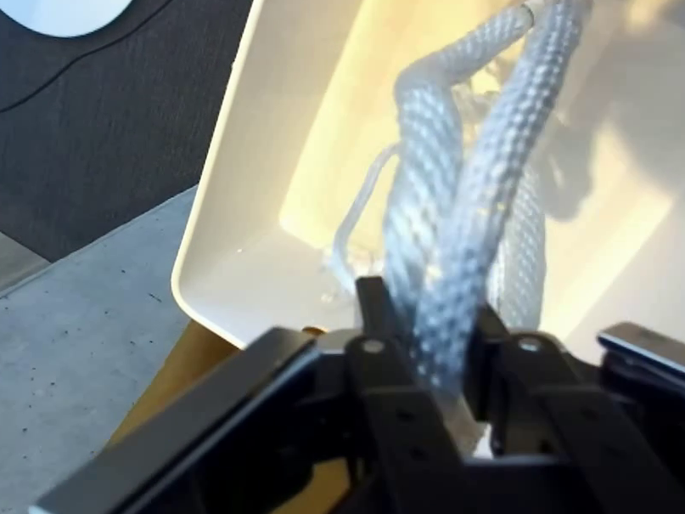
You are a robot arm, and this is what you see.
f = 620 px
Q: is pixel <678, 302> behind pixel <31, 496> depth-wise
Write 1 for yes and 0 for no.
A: 0
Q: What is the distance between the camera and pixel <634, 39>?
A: 424mm
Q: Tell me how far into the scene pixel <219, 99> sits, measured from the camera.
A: 1450mm
